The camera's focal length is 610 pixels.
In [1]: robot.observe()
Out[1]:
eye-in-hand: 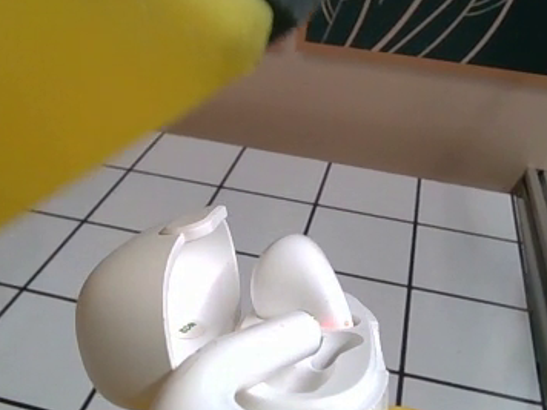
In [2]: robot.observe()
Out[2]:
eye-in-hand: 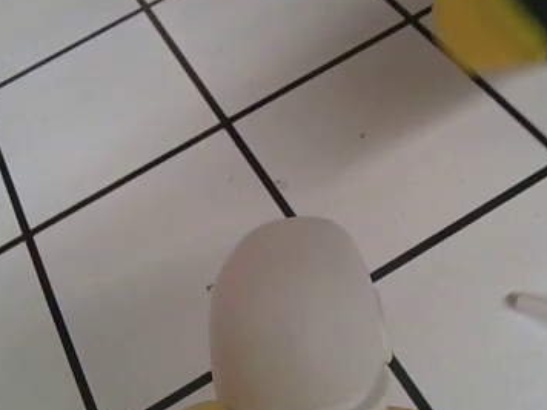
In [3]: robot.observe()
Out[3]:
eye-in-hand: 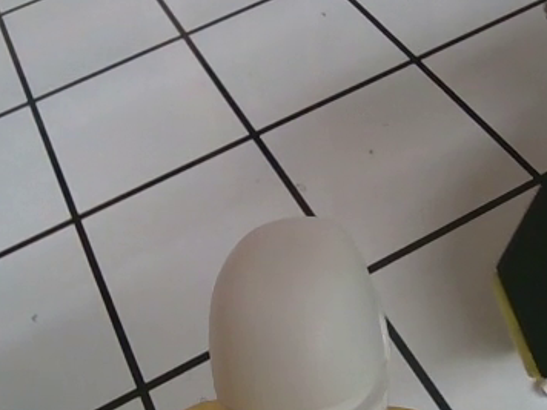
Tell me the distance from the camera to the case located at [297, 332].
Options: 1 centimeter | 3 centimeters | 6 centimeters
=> 6 centimeters
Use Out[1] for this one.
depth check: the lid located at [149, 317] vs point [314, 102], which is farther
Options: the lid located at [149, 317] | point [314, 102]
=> point [314, 102]
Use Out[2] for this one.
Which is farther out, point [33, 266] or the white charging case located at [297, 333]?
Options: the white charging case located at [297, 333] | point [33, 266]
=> point [33, 266]
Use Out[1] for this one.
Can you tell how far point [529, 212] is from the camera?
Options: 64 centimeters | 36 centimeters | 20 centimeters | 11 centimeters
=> 64 centimeters
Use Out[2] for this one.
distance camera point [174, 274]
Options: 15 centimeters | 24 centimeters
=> 24 centimeters
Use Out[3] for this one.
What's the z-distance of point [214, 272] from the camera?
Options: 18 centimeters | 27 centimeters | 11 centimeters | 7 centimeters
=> 27 centimeters
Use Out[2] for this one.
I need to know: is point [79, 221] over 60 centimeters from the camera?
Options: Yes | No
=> No
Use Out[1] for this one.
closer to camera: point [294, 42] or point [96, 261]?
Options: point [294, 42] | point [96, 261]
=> point [96, 261]
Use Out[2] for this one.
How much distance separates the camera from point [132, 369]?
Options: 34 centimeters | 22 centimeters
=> 22 centimeters
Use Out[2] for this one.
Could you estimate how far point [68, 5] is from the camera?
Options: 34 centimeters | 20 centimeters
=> 34 centimeters
